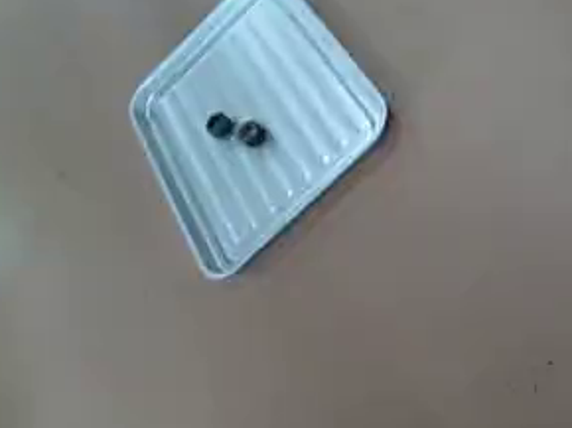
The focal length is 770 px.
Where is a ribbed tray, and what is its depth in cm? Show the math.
Location: (263, 58)
Endpoints: (166, 195), (333, 39)
Span in pixels = sqrt((333 - 166)^2 + (195 - 39)^2) = 229 px
Physical span: about 19.9 cm
Distance from the camera = focal length * physical span / span in pixels = 770 * 19.9 / 229 = 66.9 cm
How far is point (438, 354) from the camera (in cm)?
49.6
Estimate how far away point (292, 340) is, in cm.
55.7
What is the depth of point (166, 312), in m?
0.632
